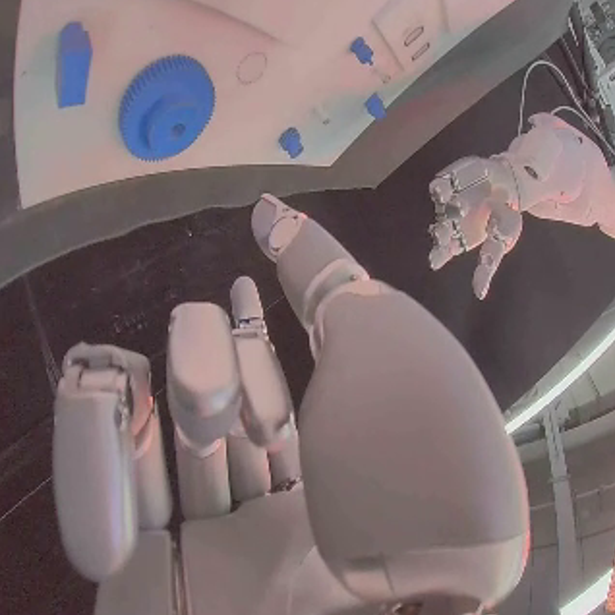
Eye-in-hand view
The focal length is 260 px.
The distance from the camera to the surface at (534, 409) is 162 cm.
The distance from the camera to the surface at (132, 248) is 60 cm.
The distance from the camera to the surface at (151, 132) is 12 cm.
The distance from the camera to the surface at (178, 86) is 11 cm.
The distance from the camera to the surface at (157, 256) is 65 cm.
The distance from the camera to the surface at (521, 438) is 223 cm.
